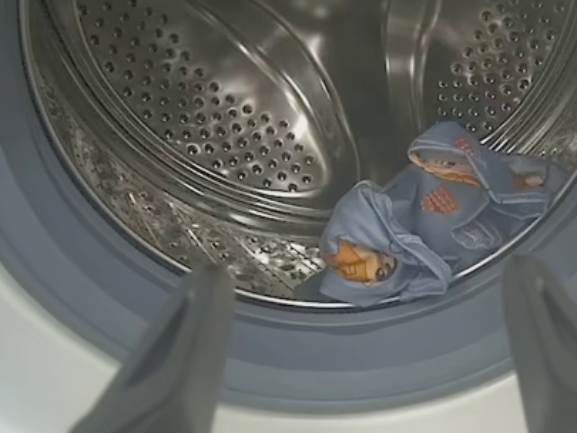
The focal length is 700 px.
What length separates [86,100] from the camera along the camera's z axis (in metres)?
0.671

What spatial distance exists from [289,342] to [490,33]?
36.9cm

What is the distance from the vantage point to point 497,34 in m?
0.602

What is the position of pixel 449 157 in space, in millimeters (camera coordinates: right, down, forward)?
(96, -34, 397)

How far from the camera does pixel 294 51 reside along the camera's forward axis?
0.652m

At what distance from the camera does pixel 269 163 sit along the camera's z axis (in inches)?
26.76

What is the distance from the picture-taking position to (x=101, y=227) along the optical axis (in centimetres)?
37.0

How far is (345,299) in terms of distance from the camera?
0.416 metres

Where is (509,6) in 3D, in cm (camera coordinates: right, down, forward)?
(19.6, -18.4, 58.8)

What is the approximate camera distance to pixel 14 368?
1.207 feet

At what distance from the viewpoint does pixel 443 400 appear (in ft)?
1.223

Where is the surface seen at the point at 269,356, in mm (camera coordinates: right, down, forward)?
(-7, 75, 374)

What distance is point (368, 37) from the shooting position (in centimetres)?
63.6

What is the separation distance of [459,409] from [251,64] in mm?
402
